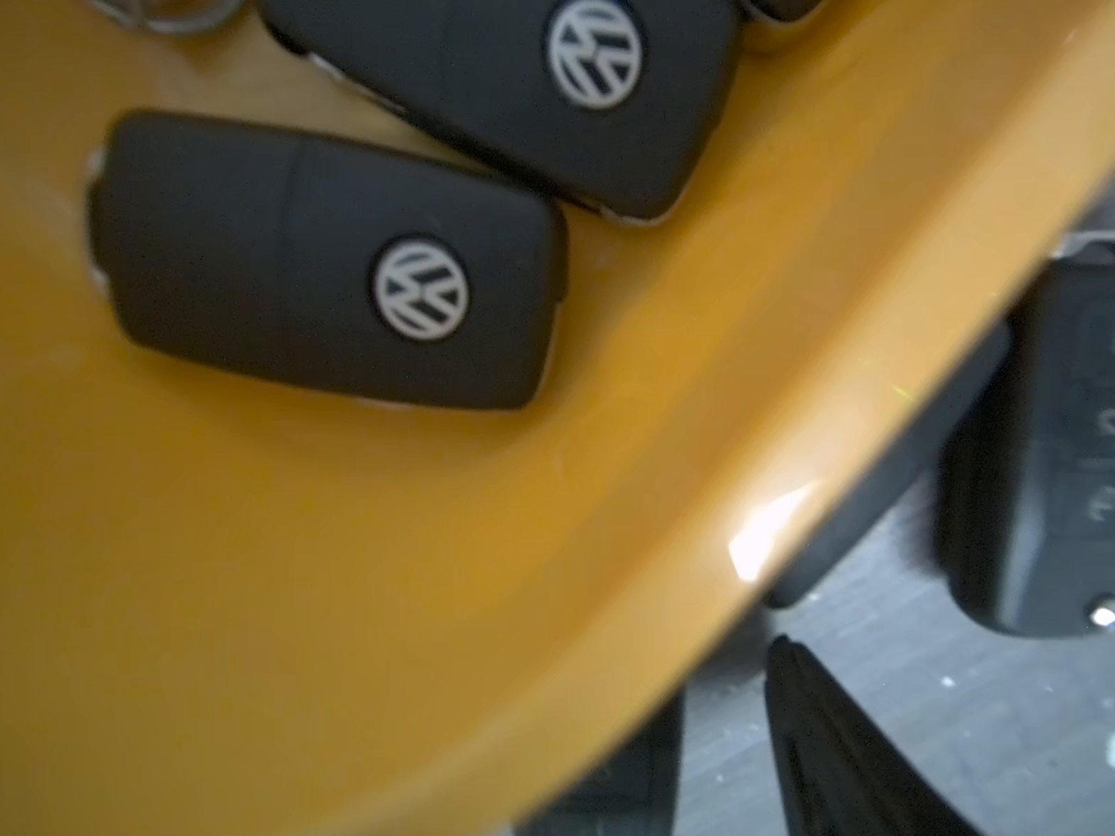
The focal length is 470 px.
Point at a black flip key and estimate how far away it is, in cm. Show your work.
Location: (1062, 454)
Edge pixels: (1020, 635), (1107, 265)
Size in the image = √((1107 - 1020)² + (635 - 265)²) = 380 px
Actual size ≈ 5.9 cm
Depth = focal length × actual size / size in the image = 470 × 5.9 / 380 = 7.3 cm
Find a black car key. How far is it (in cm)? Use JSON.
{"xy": [369, 238], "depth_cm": 6.2}
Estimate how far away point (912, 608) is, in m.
0.099
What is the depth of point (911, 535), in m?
0.096
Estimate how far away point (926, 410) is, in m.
0.074
